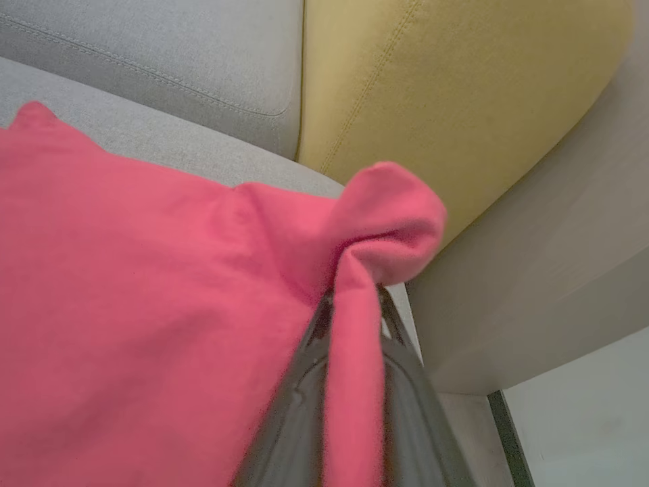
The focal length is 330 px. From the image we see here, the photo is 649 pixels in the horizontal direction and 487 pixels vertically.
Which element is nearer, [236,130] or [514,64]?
[514,64]

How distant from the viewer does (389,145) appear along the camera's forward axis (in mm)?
436

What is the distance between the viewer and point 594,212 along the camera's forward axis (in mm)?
396

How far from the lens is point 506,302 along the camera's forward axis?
18.78 inches

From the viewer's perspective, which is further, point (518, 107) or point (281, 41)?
point (281, 41)

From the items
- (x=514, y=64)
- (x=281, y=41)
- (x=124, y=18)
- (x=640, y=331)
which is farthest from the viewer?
(x=281, y=41)

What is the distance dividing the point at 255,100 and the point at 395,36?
8.59 inches

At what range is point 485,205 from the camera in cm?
51.0

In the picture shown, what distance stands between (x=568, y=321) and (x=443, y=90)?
0.379m

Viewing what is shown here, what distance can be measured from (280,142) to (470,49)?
27.4cm

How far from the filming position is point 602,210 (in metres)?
0.388

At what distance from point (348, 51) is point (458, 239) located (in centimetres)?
35.2

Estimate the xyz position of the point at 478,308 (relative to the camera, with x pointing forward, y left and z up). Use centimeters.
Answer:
(51.8, -25.2, -10.6)

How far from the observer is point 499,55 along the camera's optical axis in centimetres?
35.8

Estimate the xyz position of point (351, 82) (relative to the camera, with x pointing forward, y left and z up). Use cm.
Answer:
(42.2, -3.4, 19.7)

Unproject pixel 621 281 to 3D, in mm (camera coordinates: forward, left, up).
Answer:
(383, -376, -47)

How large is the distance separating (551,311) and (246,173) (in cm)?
43.9

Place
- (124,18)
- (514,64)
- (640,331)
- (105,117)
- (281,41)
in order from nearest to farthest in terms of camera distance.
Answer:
(105,117)
(514,64)
(124,18)
(640,331)
(281,41)

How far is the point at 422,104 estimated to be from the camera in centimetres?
39.8

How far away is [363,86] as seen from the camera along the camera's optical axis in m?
0.408

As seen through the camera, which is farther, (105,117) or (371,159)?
(371,159)

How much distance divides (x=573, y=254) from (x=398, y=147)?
0.269m

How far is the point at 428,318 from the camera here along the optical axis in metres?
0.617
